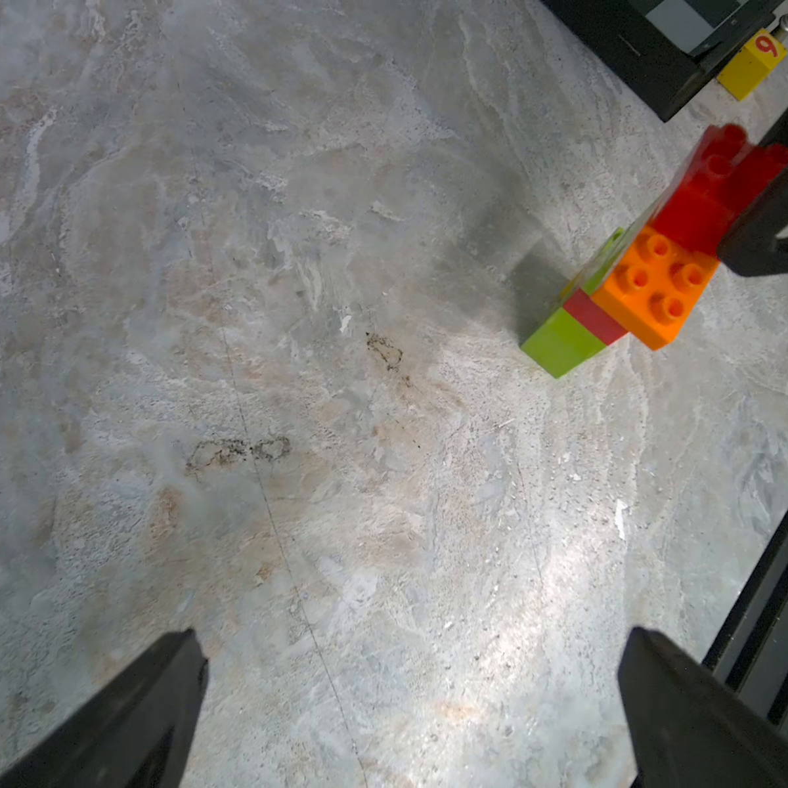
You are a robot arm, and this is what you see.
(1) Which way to the orange brick from the tool tip, left or right?
Solution: right
(2) In the gripper's own coordinates, how far up or down is the orange brick from its approach axis, in centimeters? A rough figure will do.
Solution: up: 5 cm
(3) How far forward of the tool tip is the orange brick, along the tool axis, in centimeters? A rough figure will do.
Solution: approx. 11 cm
